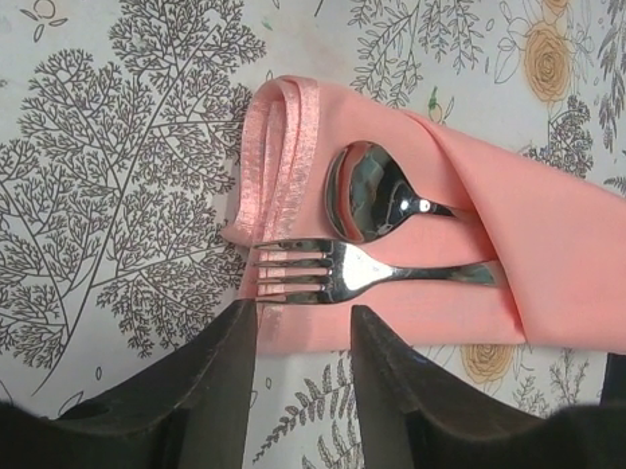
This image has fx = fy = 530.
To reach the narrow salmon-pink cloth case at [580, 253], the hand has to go right.
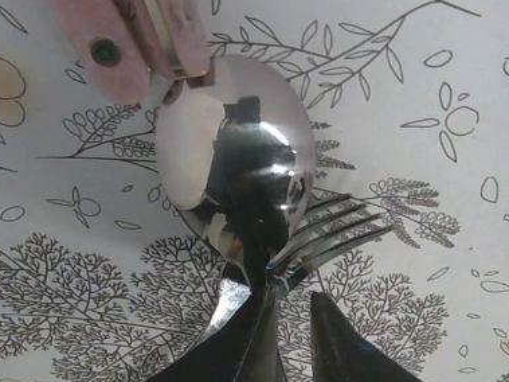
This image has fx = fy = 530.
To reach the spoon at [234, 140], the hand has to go left.
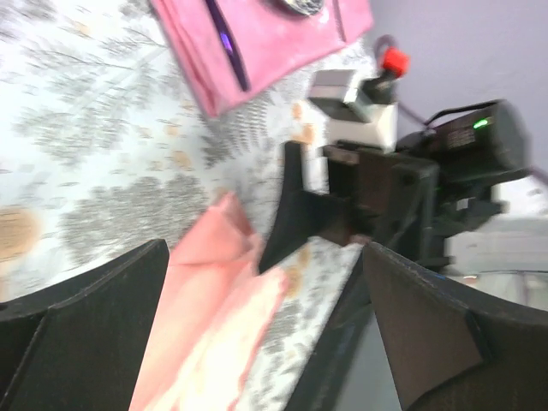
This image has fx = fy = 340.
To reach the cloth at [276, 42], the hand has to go right.
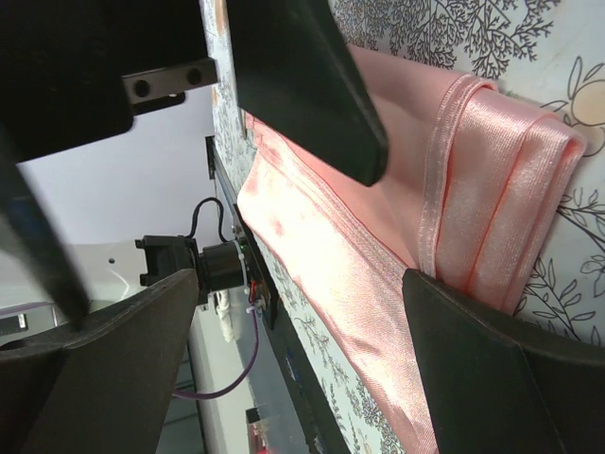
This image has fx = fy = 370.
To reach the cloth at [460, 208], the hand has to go right.
